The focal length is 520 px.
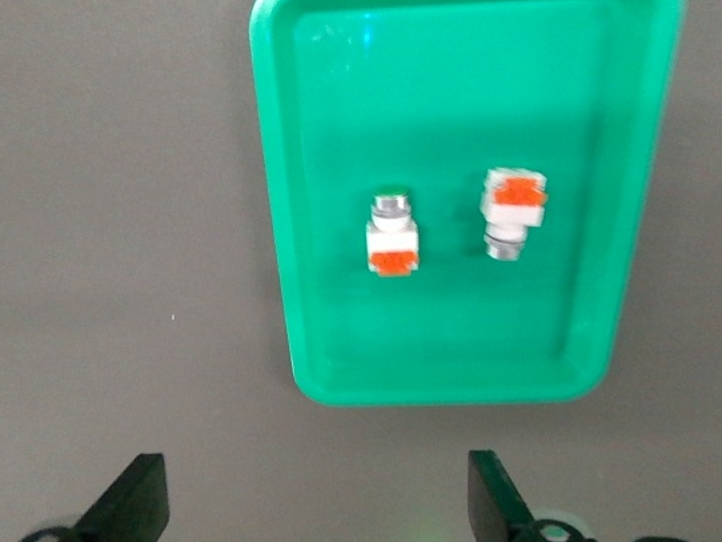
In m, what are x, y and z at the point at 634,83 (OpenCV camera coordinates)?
(0.178, -0.122, 0.341)

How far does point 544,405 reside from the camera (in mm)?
482

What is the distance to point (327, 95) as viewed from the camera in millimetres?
368

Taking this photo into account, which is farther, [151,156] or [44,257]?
[44,257]

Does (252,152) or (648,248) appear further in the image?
(648,248)

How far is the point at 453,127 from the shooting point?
376 millimetres

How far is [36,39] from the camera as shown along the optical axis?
0.355m

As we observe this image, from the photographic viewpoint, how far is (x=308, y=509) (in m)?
0.551

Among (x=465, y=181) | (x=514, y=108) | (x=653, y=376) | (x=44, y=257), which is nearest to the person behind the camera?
(x=514, y=108)

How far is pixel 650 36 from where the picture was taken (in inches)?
12.84

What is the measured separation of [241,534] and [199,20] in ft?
1.706

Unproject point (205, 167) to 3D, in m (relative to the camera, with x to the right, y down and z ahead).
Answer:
(-0.118, -0.079, 0.392)

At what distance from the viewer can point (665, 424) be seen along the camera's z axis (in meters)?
0.489

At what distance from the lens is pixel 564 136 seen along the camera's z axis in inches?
14.82

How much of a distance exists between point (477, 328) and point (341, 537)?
306mm

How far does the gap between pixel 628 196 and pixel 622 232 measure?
0.089 ft

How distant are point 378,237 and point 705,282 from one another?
0.274 metres

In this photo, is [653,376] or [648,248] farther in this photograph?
[653,376]

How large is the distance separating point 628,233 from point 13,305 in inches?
20.06

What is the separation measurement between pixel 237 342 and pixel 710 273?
15.79 inches

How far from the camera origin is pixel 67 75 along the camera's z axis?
1.197 feet

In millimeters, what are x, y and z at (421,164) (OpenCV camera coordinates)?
(45, -79, 388)

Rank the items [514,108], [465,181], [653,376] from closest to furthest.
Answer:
[514,108] < [465,181] < [653,376]
